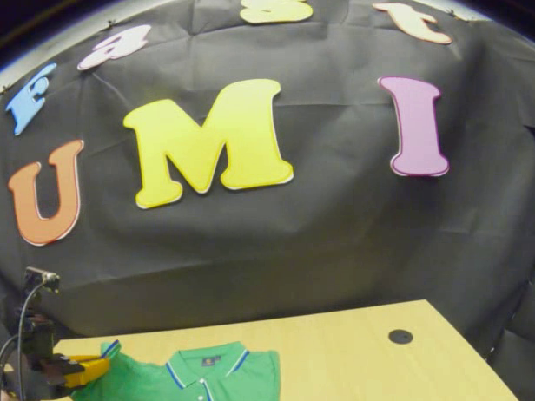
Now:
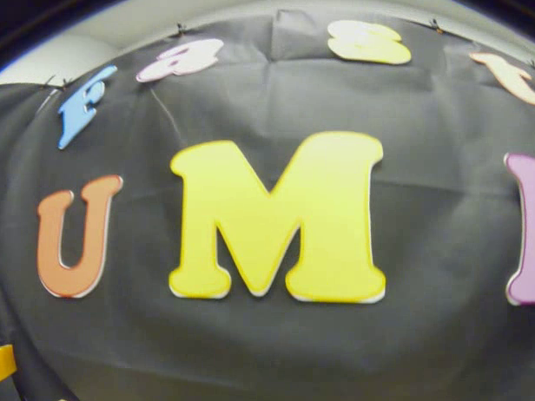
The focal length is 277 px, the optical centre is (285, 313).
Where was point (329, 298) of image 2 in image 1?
[254, 184]
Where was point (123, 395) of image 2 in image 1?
[114, 306]
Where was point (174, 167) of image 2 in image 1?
[126, 123]
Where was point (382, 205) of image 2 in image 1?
[284, 121]
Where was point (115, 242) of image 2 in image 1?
[88, 185]
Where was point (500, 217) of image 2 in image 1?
[379, 118]
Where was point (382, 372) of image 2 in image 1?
[305, 235]
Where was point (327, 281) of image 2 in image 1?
[251, 173]
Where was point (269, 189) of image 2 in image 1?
[200, 124]
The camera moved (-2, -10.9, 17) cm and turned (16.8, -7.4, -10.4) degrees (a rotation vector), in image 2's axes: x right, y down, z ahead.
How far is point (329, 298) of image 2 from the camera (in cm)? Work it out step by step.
Same point in image 1: (254, 184)
Lens distortion: too large to triangulate
Estimated depth ≈ 40.7 cm
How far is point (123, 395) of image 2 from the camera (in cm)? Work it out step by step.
Same point in image 1: (114, 306)
Lens distortion: too large to triangulate
Estimated depth ≈ 51.3 cm
